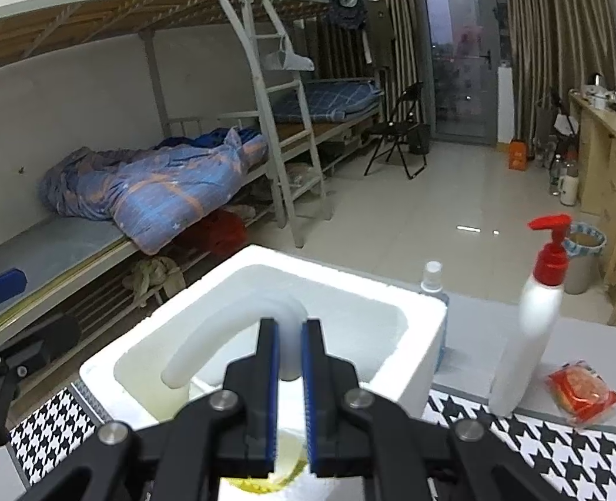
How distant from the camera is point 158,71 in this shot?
228.7 cm

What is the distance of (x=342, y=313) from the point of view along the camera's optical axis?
0.252m

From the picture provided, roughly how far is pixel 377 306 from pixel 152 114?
8.581 ft

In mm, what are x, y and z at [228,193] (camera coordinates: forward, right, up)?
(1552, -350, 249)

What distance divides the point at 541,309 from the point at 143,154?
2.167 meters

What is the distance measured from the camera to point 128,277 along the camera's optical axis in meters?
1.676

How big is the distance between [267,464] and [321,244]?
203.1cm

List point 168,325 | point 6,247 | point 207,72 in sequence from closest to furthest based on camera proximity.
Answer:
point 168,325 → point 6,247 → point 207,72

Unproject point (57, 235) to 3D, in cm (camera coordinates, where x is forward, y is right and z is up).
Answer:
(149.9, -125.4, 6.5)

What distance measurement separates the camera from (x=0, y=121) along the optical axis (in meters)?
1.406

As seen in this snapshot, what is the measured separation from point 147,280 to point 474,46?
355.0 cm

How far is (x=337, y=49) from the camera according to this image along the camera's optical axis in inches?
138.87

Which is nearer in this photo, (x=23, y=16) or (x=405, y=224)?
(x=23, y=16)

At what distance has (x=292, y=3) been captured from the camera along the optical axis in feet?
7.279

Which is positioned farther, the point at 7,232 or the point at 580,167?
the point at 580,167

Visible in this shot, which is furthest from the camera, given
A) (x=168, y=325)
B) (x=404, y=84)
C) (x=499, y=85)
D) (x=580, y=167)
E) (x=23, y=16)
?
(x=404, y=84)

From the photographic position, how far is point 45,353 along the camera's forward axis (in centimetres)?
12.5

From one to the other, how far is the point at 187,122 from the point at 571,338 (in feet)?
8.902

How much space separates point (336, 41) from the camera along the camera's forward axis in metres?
3.480

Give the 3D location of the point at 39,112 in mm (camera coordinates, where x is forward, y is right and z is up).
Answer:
(1613, -1613, 823)

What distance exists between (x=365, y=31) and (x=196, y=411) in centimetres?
348.9

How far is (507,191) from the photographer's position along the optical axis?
7.926ft

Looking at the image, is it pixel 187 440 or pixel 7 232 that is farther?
pixel 7 232
